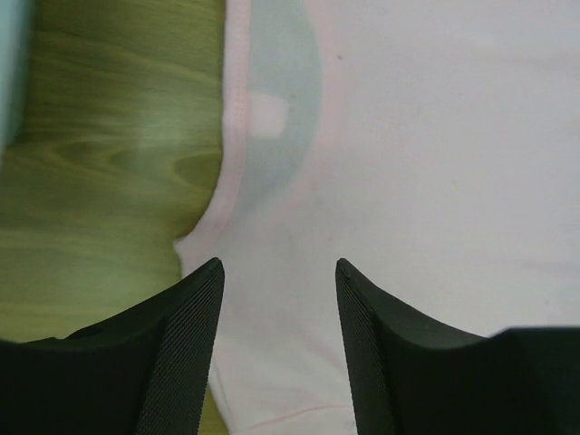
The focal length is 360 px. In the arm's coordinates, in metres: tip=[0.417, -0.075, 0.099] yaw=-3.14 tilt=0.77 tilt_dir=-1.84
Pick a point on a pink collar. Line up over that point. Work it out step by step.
Pink collar: pixel (237, 109)
Where the gripper would land: (250, 235)
Error right in the image: about -0.007 m
Error up in the image: about 0.076 m
Image right, in the arm's axes = (cos(yaw), sin(yaw)) = (cos(-3.14), sin(-3.14)) = (-1.000, -0.002)
Image up, in the arm's axes = (-sin(yaw), cos(yaw)) = (0.002, -1.000)
Move = error right * image right + error up * image up = -0.007 * (-1.000, -0.002) + 0.076 * (0.002, -1.000) = (0.007, -0.076) m
Target = tip + move = (0.417, -0.075) + (0.007, -0.076) = (0.424, -0.151) m
Length of the move = sqrt(0.007^2 + (-0.076)^2) = 0.076 m
Lined up to begin with (within 0.02 m)? 0.076 >= 0.02, so no
